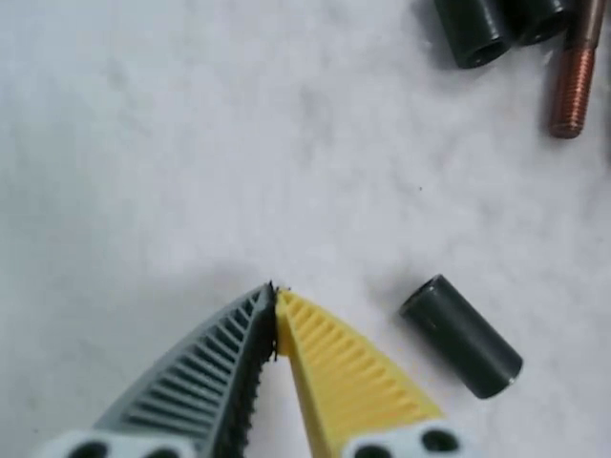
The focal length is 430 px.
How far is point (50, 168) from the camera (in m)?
0.158
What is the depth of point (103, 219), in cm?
15.3
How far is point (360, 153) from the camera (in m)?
0.148
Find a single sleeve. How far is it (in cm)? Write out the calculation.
Position in the image: (460, 336)
Edge pixels: (443, 356), (483, 318)
Span in pixels = sqrt((483 - 443)**2 + (356 - 318)**2) = 55 px
True span ~ 1.6 cm
Distance = focal length * true span / span in pixels = 430 * 1.6 / 55 = 12.5 cm
